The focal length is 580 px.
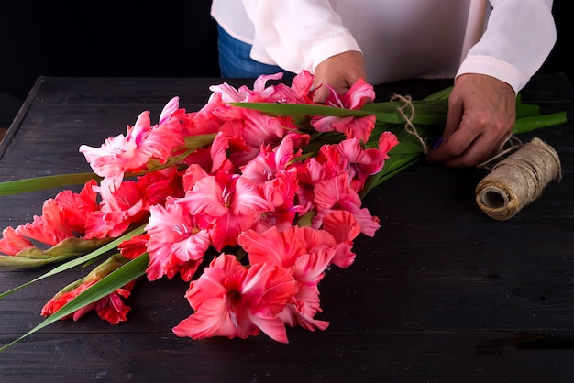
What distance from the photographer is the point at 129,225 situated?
0.78 m

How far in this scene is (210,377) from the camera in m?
0.65

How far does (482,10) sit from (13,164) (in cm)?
93

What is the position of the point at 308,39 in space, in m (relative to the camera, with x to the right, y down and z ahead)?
(0.04, -0.28, 1.06)

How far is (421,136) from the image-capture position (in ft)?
3.34

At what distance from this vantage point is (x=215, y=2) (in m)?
1.45

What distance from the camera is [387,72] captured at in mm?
1269

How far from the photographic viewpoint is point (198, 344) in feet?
2.27

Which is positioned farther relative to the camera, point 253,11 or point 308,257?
point 253,11

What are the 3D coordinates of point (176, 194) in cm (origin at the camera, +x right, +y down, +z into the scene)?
(-15, 0, 79)

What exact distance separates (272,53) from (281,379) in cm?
73

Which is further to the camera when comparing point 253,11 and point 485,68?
point 253,11

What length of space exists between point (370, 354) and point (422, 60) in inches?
30.4

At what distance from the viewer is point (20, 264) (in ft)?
2.53

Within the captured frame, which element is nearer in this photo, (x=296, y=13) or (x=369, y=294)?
(x=369, y=294)

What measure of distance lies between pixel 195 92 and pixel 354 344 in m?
0.71

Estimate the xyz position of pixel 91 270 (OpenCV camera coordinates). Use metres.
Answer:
(-0.26, 0.11, 0.78)

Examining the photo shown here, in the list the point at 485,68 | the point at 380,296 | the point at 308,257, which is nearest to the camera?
the point at 308,257

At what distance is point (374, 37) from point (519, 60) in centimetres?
32

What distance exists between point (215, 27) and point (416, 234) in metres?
1.30

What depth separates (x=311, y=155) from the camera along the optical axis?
31.7 inches

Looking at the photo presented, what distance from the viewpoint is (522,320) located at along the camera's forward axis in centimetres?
73

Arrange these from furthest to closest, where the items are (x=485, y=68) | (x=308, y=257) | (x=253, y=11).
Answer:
(x=253, y=11)
(x=485, y=68)
(x=308, y=257)
